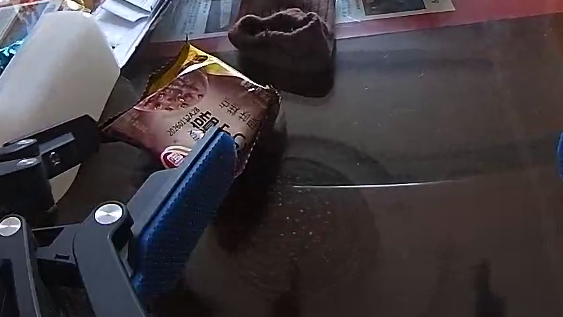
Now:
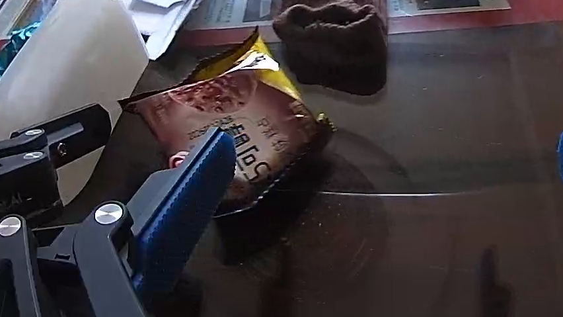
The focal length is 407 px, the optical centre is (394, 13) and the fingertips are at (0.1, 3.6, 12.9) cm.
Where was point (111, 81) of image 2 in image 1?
[88, 93]
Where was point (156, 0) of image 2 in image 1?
[125, 15]
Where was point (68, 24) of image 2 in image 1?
[49, 41]
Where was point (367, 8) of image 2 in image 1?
[310, 15]
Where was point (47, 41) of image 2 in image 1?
[31, 57]
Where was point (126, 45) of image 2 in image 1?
[101, 59]
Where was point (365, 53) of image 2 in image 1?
[310, 58]
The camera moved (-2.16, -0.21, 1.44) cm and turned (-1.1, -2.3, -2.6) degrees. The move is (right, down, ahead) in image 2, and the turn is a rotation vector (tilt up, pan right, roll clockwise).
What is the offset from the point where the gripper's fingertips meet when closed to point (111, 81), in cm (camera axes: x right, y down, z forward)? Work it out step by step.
In image 1: (88, 93)
Lens distortion: too large to triangulate
Estimated depth ≈ 14.9 cm
Right of the camera ≈ -12.7 cm
Down from the camera ≈ 3.1 cm
From the fingertips = (right, down, depth) − fingertips = (-12.7, 3.1, 14.9) − (0.1, 3.6, 12.9) = (-12.8, -0.5, 2.0) cm
Between the fingers? no
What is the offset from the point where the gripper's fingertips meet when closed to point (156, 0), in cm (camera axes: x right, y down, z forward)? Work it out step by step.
In image 1: (125, 15)
Lens distortion: too large to triangulate
Estimated depth ≈ 22.3 cm
Right of the camera ≈ -14.8 cm
Down from the camera ≈ -0.8 cm
From the fingertips = (right, down, depth) − fingertips = (-14.8, -0.8, 22.3) − (0.1, 3.6, 12.9) = (-14.9, -4.4, 9.4) cm
Between the fingers? no
